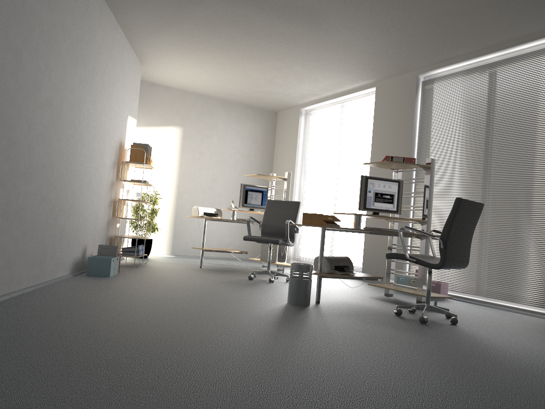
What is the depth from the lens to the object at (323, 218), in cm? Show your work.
Edges: (302, 219), (339, 219)
Physical span parallel to the image plane ~ 37.1 cm
Span in pixels = 339 - 302 = 37 px
Focal length ~ 470 px
Depth = focal length * physical span / span in pixels = 470 * 37.1 / 37 = 471.3 cm
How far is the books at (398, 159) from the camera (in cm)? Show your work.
Edges: (383, 158), (415, 160)
Physical span parallel to the image plane ~ 35.8 cm
Span in pixels = sqrt((415 - 383)**2 + (160 - 158)**2) = 32 px
Depth = focal length * physical span / span in pixels = 470 * 35.8 / 32 = 525.8 cm
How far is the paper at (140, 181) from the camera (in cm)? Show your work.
Edges: (130, 181), (148, 182)
Physical span parallel to the image plane ~ 25.4 cm
Span in pixels = sqrt((148 - 130)**2 + (182 - 181)**2) = 18 px
Depth = focal length * physical span / span in pixels = 470 * 25.4 / 18 = 663.2 cm
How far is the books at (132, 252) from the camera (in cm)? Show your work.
Edges: (121, 251), (144, 253)
Physical span parallel to the image plane ~ 31.3 cm
Span in pixels = sqrt((144 - 121)**2 + (253 - 251)**2) = 23 px
Depth = focal length * physical span / span in pixels = 470 * 31.3 / 23 = 639.6 cm
